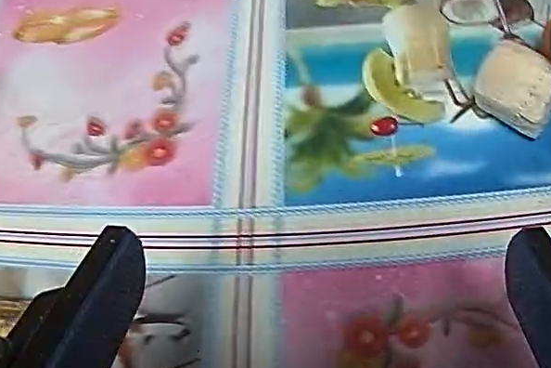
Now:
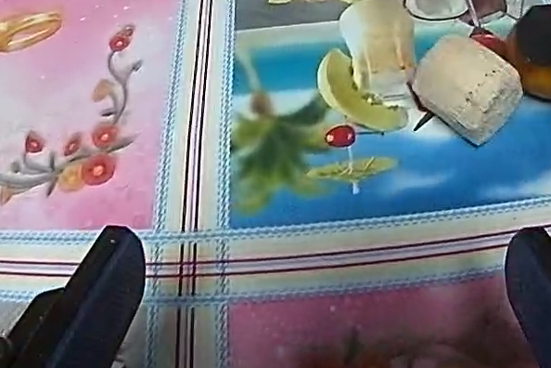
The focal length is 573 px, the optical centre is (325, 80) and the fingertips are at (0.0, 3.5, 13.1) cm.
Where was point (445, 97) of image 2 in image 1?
[506, 92]
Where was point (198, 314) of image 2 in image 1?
[255, 281]
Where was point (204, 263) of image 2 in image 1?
[260, 236]
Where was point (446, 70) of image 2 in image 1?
[507, 69]
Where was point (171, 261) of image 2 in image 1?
[229, 234]
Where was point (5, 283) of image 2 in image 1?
[67, 254]
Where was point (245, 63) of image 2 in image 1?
[295, 59]
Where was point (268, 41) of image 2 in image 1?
[316, 40]
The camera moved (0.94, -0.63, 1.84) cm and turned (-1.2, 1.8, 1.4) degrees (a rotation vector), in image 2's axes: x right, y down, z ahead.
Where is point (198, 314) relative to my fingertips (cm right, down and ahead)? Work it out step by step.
Match in image 1: (255, 281)
Lens distortion: too large to triangulate
Depth ~ 13.8 cm
Right of the camera ~ -3.3 cm
Down from the camera ~ 6.1 cm
From the fingertips = (right, down, depth) - fingertips = (-3.3, 6.1, 13.8) - (0.0, 3.5, 13.1) = (-3.3, 2.6, 0.7) cm
Between the fingers? no
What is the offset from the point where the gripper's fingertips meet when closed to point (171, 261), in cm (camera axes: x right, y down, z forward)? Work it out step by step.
Match in image 1: (229, 234)
Lens distortion: too large to triangulate
Depth ~ 14.8 cm
Right of the camera ~ -4.3 cm
Down from the camera ~ 5.0 cm
From the fingertips = (right, down, depth) - fingertips = (-4.3, 5.0, 14.8) - (0.0, 3.5, 13.1) = (-4.3, 1.5, 1.7) cm
Between the fingers? no
